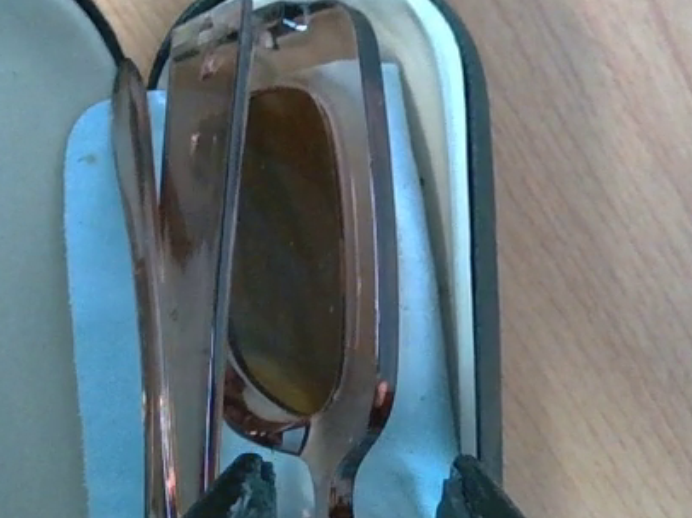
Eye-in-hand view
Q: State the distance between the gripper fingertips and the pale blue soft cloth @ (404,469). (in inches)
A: 0.3
